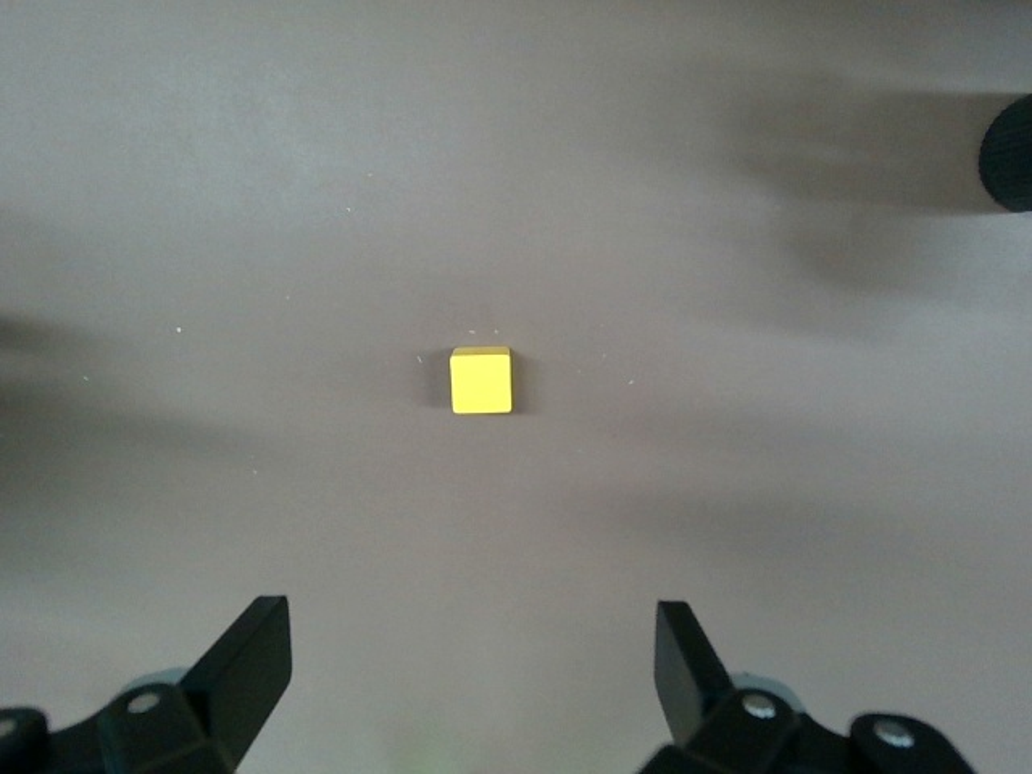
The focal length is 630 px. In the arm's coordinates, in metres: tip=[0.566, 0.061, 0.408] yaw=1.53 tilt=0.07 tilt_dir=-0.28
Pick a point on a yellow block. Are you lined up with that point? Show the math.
Yellow block: pixel (481, 382)
Where the gripper would land: (510, 381)
Gap right in the picture ≈ -0.024 m
Gap up in the picture ≈ -0.001 m
Picture right, in the arm's axes = (cos(yaw), sin(yaw)) = (cos(1.53), sin(1.53)) = (0.041, 0.999)
Picture up, in the arm's axes = (-sin(yaw), cos(yaw)) = (-0.999, 0.041)
Move = gap right * picture right + gap up * picture up = -0.024 * (0.041, 0.999) + (-0.001) * (-0.999, 0.041) = (0.000, -0.024) m
Target = tip + move = (0.566, 0.061) + (0.000, -0.024) = (0.566, 0.037) m
Distance to move = sqrt(0.000^2 + (-0.024)^2) = 0.024 m
Lined up (within 0.02 m)? 0.024 >= 0.02, so no
